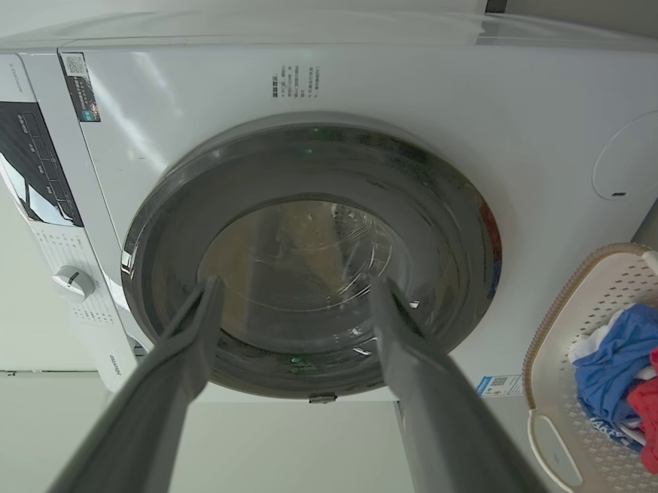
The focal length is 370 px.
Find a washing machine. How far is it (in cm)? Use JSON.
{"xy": [302, 151], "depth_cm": 35.7}
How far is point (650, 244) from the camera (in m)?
0.50
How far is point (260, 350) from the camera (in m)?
0.62
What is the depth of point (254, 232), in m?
0.49
